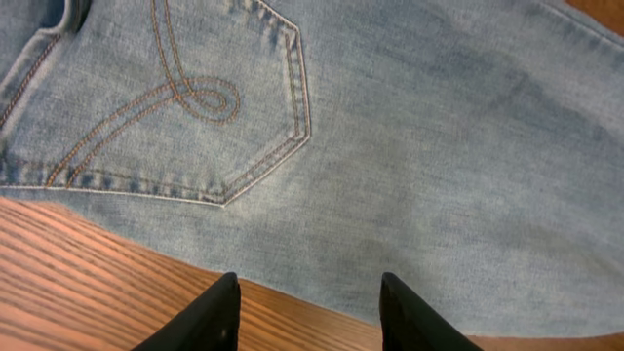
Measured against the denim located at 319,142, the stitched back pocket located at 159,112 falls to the left in the image.
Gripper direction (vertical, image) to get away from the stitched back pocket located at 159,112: down.
